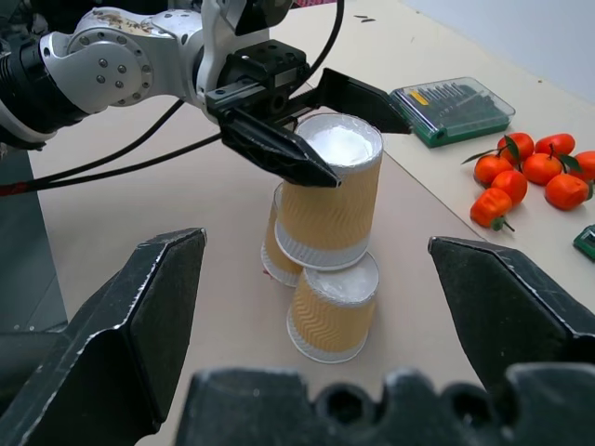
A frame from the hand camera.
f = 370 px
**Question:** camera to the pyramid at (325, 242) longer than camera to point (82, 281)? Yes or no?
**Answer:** No

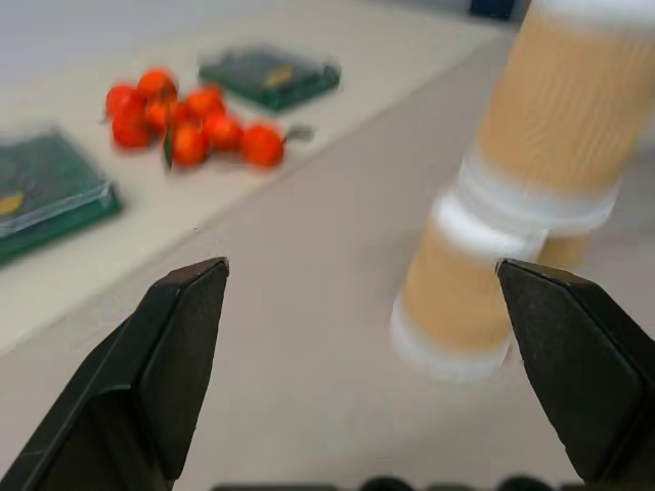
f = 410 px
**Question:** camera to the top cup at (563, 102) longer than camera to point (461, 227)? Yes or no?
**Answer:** No

